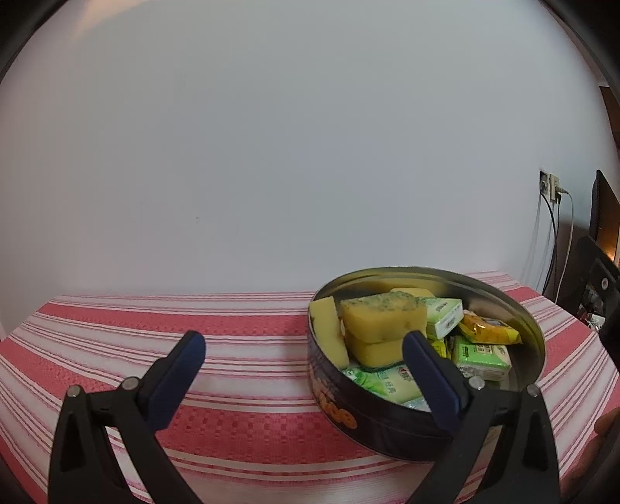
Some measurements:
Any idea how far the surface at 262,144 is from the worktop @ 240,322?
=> approximately 274 mm
